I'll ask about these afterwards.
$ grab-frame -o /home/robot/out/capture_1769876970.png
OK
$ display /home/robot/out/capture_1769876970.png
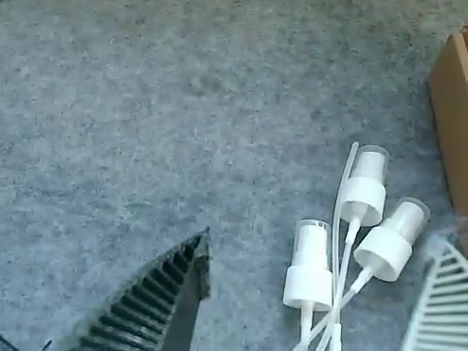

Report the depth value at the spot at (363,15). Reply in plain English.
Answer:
The z-distance from the camera to the spot at (363,15) is 0.305 m.
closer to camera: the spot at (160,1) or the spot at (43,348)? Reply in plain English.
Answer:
Between the spot at (160,1) and the spot at (43,348), the one that comes first in depth is the spot at (43,348).
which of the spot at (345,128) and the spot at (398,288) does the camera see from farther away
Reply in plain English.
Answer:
Of the spot at (345,128) and the spot at (398,288), the one farther from the camera is the spot at (345,128).
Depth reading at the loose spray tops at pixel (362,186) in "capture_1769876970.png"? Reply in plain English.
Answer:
Measured from the camera, the loose spray tops at pixel (362,186) in "capture_1769876970.png" is 0.219 m away.
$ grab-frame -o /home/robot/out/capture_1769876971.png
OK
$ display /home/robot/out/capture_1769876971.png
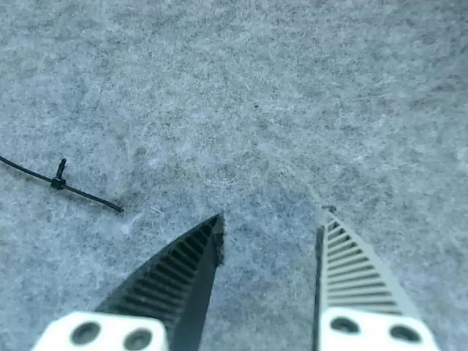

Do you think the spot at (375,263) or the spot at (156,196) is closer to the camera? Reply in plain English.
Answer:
Of the spot at (375,263) and the spot at (156,196), the lower depth value goes to the spot at (375,263).
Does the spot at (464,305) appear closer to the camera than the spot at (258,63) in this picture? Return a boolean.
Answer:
true
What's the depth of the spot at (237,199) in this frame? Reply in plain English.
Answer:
From where the picture was taken, the spot at (237,199) is about 0.141 m away.
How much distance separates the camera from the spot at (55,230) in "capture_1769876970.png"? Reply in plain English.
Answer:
Measured from the camera, the spot at (55,230) in "capture_1769876970.png" is 0.224 m away.
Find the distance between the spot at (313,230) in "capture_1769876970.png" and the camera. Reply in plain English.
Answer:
The distance between the lens and the spot at (313,230) in "capture_1769876970.png" is 0.214 m.
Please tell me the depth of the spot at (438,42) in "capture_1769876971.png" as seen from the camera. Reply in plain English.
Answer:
The range from the camera to the spot at (438,42) in "capture_1769876971.png" is 0.140 m.
